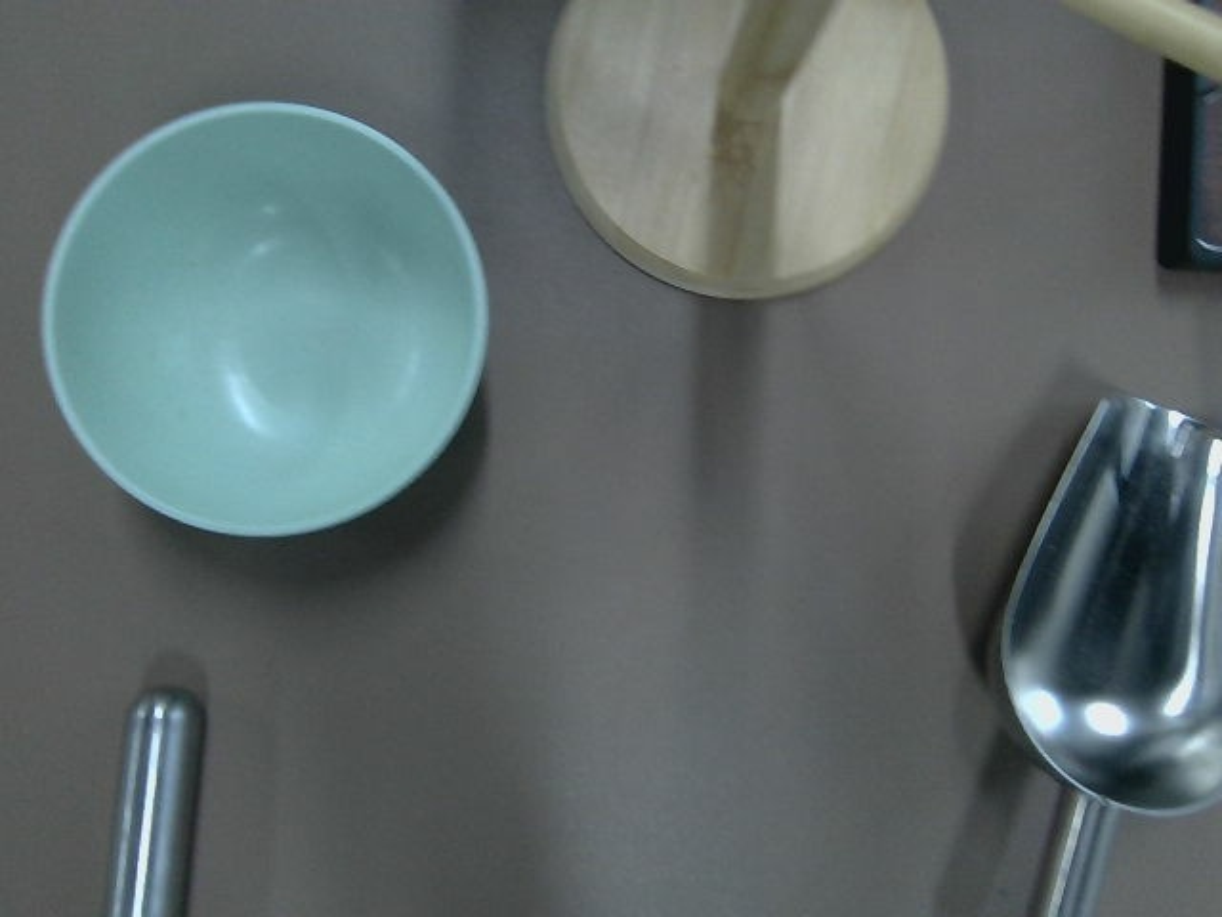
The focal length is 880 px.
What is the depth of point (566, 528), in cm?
33.1
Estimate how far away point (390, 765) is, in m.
0.327
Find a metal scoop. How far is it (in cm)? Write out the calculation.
Pixel: (1114, 612)
Opposite edges: (1110, 400), (1110, 835)
Apparent size = 835 - 400 = 435 px
Physical size ≈ 15.0 cm
Depth = focal length × physical size / apparent size = 880 × 15.0 / 435 = 30.3 cm
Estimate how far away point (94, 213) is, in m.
0.272
